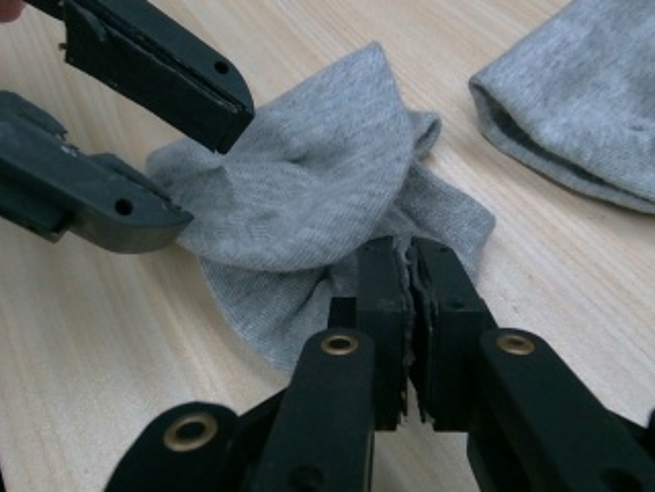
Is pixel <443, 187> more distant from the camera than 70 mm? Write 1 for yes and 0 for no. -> 1
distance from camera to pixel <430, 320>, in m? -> The camera is 0.066 m from pixel <430, 320>.
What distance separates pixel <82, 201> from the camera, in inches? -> I'd say 3.1 in.
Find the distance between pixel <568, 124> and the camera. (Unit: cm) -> 12.5 cm.
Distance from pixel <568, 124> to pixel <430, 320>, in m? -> Roughly 0.093 m.
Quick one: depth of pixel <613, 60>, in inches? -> Pixel <613, 60> sits about 5.2 in away.
